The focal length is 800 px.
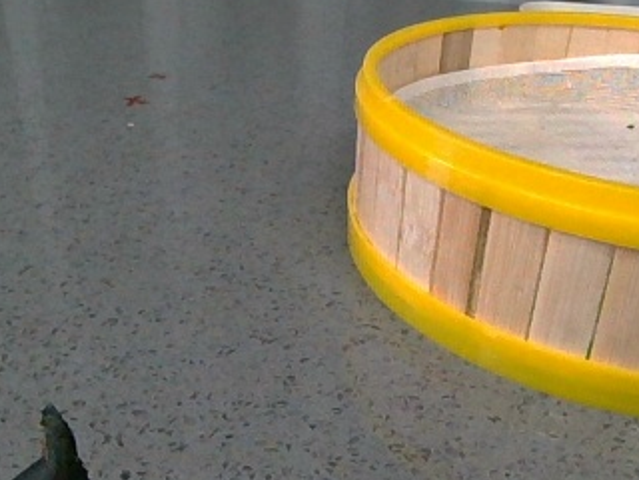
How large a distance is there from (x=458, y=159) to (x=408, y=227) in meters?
0.034

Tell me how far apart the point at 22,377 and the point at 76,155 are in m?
0.176

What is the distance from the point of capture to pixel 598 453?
211 millimetres

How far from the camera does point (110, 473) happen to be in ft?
0.651

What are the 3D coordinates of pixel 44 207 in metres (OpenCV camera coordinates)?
(-0.114, -0.013, 0.337)

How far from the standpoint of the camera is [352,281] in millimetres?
288

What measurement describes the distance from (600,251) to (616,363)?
0.115 feet

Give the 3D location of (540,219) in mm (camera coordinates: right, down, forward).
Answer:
(59, -5, 212)

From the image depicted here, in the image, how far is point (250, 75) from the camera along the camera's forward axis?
519 mm

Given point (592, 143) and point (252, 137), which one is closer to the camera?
point (592, 143)

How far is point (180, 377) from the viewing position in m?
0.235

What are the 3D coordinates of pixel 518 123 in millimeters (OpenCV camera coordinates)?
(89, -52, 360)

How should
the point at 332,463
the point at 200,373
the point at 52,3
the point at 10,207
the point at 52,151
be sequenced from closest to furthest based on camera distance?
the point at 332,463, the point at 200,373, the point at 10,207, the point at 52,151, the point at 52,3

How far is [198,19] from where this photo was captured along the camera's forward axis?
2.180 feet

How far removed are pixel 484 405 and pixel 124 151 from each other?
237mm

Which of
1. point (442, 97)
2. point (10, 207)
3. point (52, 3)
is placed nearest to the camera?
point (10, 207)

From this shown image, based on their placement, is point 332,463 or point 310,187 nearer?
point 332,463

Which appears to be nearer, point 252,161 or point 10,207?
point 10,207

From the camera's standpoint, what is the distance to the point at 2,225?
321 mm

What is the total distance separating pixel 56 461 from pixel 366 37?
1.893 ft

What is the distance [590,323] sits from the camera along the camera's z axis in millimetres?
218

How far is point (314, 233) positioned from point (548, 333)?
0.121 metres

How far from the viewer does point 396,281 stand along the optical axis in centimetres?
26.0
